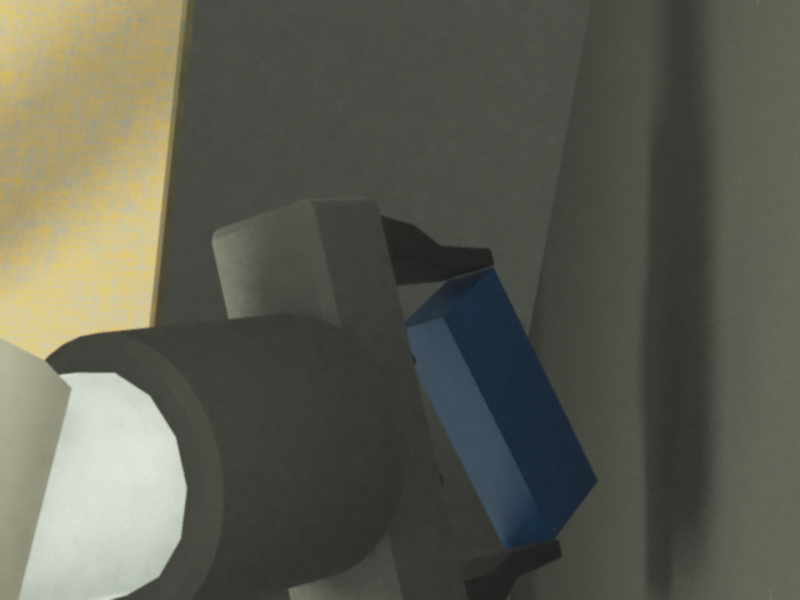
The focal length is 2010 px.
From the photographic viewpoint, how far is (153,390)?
0.470 m

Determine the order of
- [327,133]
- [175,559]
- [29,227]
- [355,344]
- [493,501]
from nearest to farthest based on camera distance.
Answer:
[175,559]
[355,344]
[493,501]
[29,227]
[327,133]

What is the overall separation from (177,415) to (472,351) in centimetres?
15.2

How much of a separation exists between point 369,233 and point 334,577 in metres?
0.095

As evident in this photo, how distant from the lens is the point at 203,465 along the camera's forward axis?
1.515 feet

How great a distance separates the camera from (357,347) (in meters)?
0.523

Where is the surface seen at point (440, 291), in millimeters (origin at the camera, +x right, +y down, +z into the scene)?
(12, -3, 620)

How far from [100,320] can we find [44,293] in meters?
0.029

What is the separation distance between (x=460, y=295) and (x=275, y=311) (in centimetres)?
7.9

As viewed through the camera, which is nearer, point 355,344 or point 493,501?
point 355,344

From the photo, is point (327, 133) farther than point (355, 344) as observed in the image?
Yes

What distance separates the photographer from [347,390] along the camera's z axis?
507 mm

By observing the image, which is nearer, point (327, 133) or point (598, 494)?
point (598, 494)

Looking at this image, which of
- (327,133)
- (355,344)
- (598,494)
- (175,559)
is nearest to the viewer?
(175,559)

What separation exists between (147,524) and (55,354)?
0.057 metres

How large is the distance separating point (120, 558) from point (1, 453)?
5.3 centimetres

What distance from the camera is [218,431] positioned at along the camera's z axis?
1.525 feet

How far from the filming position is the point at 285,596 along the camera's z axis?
4.962 ft

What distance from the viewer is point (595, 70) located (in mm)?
967

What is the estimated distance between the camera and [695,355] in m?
0.573

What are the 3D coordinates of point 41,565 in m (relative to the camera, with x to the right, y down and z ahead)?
(-0.077, 0.057, 0.432)

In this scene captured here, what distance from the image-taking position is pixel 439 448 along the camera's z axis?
1.558m

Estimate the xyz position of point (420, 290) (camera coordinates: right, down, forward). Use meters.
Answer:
(0.016, -0.008, 1.609)
